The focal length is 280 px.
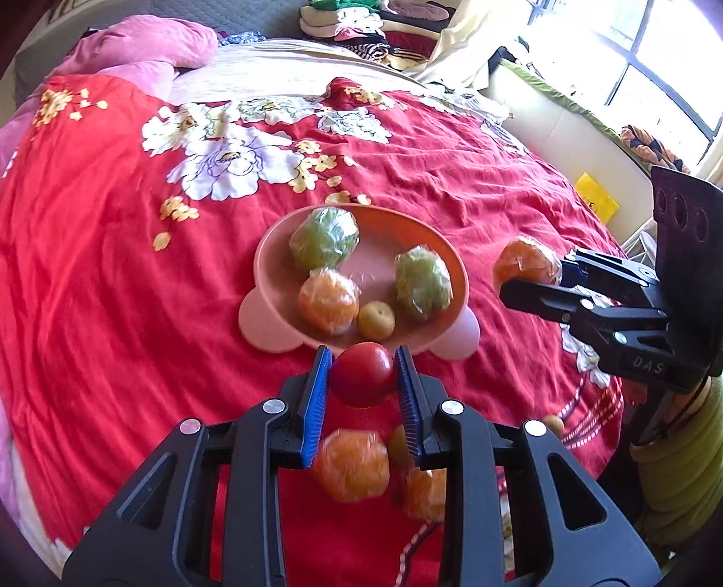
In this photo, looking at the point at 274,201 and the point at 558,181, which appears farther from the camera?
the point at 558,181

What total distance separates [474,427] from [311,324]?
4.92 inches

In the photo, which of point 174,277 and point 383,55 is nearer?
point 174,277

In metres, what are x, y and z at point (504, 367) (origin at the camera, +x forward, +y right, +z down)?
(0.187, 0.110, 0.060)

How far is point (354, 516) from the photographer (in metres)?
0.119

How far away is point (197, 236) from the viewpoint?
0.621 ft

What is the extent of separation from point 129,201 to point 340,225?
0.225 meters

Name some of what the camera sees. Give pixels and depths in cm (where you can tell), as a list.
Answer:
- red tomato (362, 380): 10.8 cm
- red floral bedspread (113, 270)
- pink bowl (270, 252): 19.5 cm
- small yellowish fruit (376, 319): 17.6 cm

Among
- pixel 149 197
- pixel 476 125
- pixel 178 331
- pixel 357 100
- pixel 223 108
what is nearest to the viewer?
pixel 178 331

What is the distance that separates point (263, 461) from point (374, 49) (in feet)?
5.686

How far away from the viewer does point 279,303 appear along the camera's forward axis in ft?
0.578

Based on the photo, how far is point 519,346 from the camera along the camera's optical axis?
0.646 ft

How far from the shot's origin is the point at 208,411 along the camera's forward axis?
13.3 cm

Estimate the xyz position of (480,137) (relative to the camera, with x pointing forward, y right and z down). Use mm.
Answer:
(436, 226, -287)

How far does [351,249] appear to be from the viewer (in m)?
0.204

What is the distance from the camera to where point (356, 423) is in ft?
0.498

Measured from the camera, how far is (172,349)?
145mm

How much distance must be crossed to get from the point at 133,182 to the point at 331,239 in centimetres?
25.2
